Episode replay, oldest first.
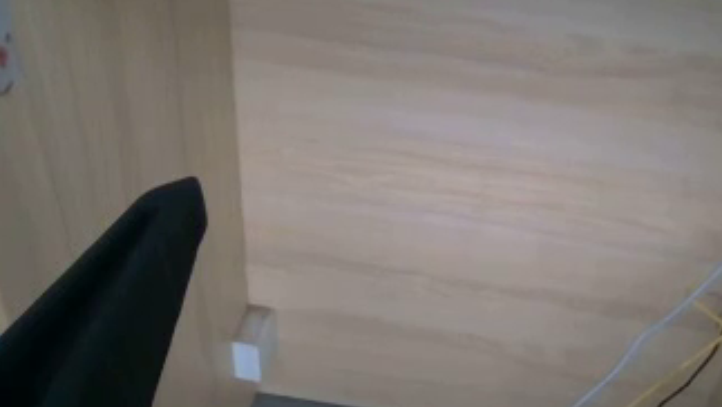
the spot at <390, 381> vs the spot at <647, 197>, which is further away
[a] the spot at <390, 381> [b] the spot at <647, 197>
a
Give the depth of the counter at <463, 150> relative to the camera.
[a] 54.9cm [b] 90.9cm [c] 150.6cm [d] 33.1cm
b
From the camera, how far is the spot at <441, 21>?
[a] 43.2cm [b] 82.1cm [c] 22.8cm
b
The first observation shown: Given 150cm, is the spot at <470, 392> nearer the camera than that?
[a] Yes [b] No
a
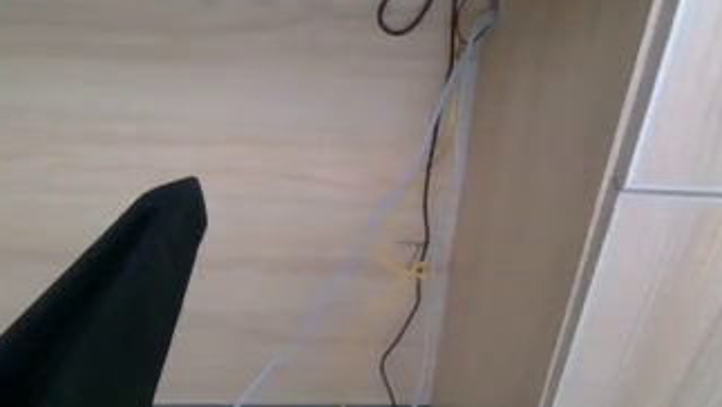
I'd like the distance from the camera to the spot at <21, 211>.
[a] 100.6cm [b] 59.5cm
a
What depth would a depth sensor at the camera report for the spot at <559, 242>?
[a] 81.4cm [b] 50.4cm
b
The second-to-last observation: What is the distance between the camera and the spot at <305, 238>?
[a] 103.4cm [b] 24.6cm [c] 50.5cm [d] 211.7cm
a
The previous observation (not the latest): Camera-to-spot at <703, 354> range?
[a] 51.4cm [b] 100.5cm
b
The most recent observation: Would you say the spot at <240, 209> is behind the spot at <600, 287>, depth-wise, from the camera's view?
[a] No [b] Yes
b
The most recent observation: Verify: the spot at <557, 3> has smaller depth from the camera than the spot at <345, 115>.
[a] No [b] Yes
b
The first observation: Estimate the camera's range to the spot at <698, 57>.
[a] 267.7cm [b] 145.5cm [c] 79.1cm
c
